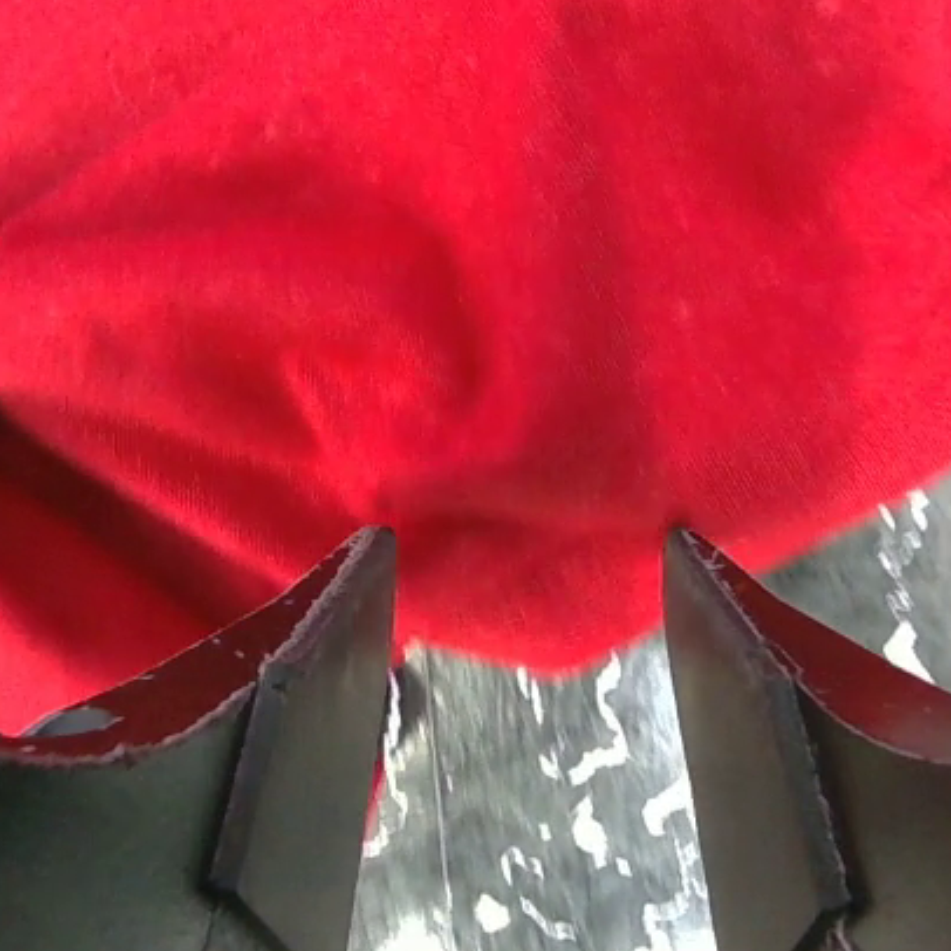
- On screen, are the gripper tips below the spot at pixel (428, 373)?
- Yes.
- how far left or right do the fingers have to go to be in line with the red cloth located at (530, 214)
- It's 0.001 m right.
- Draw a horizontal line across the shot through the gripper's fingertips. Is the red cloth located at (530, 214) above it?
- Yes.
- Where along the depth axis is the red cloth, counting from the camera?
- Estimated at 0.148 m.
